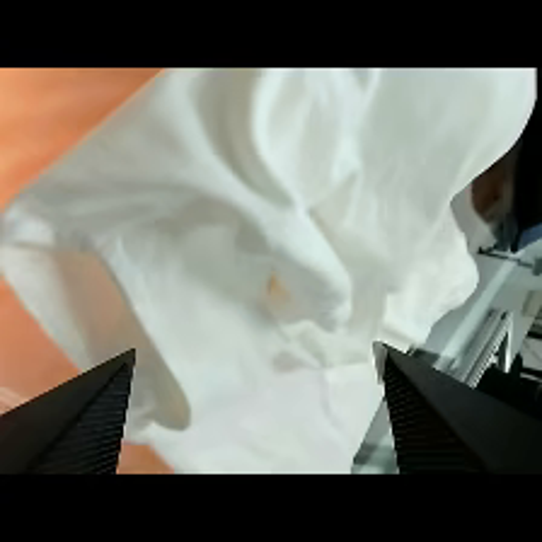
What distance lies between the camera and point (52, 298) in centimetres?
22.8

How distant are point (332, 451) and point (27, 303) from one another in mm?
306

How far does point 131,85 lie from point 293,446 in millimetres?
266

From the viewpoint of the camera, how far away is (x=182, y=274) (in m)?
0.28

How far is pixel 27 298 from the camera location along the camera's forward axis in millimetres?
218

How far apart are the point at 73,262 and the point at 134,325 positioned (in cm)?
4.6

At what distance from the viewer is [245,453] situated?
1.161 feet

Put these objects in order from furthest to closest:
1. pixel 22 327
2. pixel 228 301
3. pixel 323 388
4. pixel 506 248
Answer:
1. pixel 506 248
2. pixel 323 388
3. pixel 228 301
4. pixel 22 327

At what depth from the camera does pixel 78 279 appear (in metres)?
0.23

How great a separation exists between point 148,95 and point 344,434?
1.085ft

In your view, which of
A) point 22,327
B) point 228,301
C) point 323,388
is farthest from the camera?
point 323,388

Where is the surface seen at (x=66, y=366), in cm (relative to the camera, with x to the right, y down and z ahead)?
(-7.7, 3.6, 24.0)

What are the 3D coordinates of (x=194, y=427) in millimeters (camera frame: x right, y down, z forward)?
(-31, 79, 312)

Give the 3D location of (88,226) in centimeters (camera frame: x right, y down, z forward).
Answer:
(-6.6, -2.1, 23.2)

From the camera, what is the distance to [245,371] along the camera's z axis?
0.33 metres

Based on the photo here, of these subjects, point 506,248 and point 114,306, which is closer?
point 114,306

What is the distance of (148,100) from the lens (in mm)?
236

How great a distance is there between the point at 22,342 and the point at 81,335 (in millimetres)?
27

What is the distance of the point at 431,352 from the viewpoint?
666 mm

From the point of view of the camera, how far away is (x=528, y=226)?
81.3 cm

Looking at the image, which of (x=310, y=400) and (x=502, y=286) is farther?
(x=502, y=286)

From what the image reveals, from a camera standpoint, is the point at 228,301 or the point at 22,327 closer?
the point at 22,327

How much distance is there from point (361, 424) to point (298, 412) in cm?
12.1
